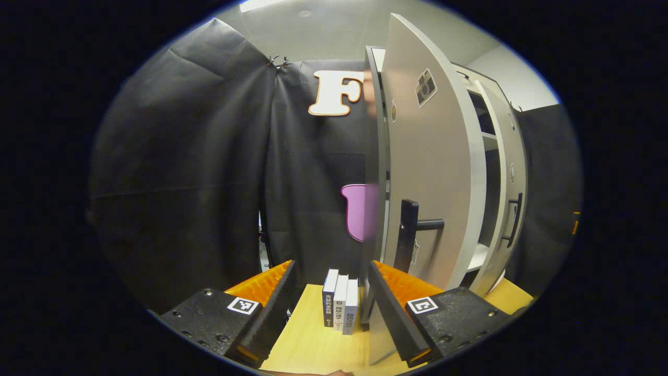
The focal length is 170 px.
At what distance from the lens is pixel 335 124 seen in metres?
0.651

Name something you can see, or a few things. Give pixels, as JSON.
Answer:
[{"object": "table", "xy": [313, 350]}]

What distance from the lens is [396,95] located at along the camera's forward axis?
22.7 cm

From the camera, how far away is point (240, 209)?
49.0 centimetres

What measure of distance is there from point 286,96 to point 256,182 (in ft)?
1.600

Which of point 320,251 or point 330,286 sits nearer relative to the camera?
point 330,286

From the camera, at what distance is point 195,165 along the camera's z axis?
29.7 cm

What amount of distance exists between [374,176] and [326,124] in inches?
16.42

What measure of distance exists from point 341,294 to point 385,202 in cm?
34.6

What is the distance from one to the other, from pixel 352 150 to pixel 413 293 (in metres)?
0.644

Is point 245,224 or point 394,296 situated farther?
point 245,224

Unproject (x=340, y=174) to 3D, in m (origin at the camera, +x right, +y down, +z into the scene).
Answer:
(0.034, -0.075, 0.690)

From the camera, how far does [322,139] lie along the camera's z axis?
0.676 meters

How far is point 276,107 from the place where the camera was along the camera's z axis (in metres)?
0.640

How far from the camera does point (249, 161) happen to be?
526 millimetres

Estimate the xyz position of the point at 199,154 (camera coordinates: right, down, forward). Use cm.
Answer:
(-32.8, -10.1, 30.5)

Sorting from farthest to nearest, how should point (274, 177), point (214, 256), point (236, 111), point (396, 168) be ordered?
point (274, 177)
point (236, 111)
point (214, 256)
point (396, 168)

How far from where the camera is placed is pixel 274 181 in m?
0.651
